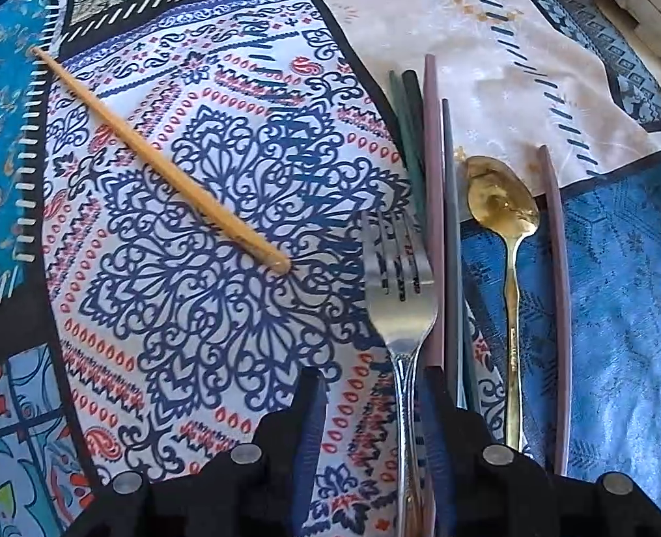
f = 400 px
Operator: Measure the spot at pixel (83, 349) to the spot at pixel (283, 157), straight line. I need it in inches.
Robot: Around 4.6 in.
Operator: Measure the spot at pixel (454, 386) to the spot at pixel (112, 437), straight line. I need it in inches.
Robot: Around 5.2 in.
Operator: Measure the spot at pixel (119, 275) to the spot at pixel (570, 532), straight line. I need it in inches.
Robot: Around 6.7 in.
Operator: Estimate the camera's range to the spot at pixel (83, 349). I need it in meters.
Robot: I'd say 0.138 m.
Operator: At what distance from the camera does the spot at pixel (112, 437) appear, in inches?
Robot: 5.1 in, roughly.
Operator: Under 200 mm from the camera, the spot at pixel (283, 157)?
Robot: Yep
